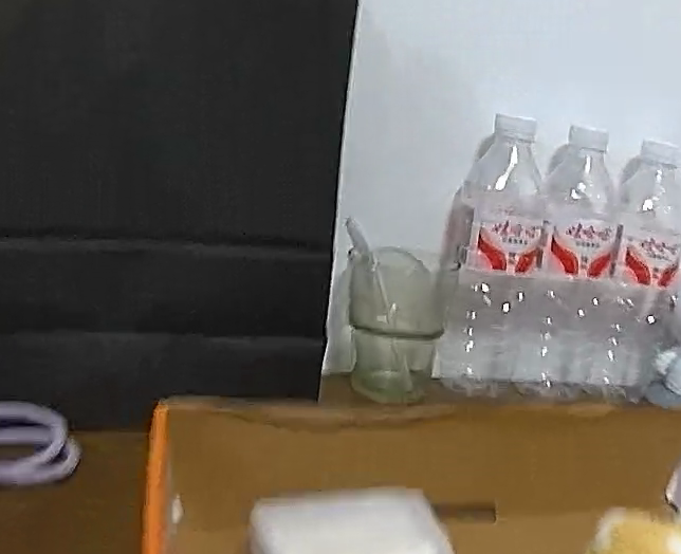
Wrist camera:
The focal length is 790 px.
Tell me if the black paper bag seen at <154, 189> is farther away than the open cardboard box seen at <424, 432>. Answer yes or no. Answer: Yes
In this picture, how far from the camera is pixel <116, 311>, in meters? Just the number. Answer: 0.513
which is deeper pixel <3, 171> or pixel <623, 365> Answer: pixel <623, 365>
